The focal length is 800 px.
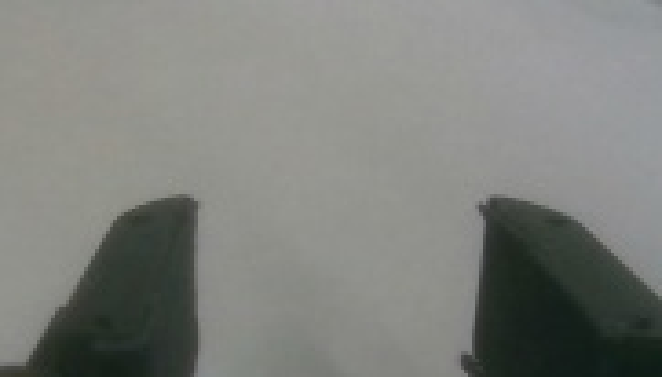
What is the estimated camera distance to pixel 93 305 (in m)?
0.076

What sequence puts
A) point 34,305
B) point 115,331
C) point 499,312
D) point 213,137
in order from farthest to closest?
1. point 213,137
2. point 34,305
3. point 499,312
4. point 115,331

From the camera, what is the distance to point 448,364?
0.485 ft

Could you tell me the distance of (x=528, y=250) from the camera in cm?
8.9

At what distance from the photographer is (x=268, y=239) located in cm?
16.0

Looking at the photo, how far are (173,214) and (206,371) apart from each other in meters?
0.055

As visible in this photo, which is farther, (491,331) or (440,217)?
(440,217)

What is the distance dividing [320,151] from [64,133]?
0.057m

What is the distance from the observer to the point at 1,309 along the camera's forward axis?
146 millimetres

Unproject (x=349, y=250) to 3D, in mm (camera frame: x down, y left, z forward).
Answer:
(13, -3, 160)

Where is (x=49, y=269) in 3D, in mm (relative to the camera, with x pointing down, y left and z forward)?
(16, 56, 152)

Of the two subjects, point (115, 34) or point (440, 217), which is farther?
point (115, 34)

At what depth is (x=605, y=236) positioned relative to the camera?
16.7 centimetres

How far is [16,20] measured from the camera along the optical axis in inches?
7.52

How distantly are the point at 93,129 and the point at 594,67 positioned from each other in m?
0.118

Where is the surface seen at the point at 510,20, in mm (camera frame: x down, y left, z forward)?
(-42, -44, 202)

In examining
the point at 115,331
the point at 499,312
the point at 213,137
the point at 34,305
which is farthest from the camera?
the point at 213,137

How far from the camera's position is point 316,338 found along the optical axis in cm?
14.9

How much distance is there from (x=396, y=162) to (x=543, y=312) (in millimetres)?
90

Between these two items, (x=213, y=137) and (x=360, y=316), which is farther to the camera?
(x=213, y=137)

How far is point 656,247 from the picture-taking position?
6.54 inches
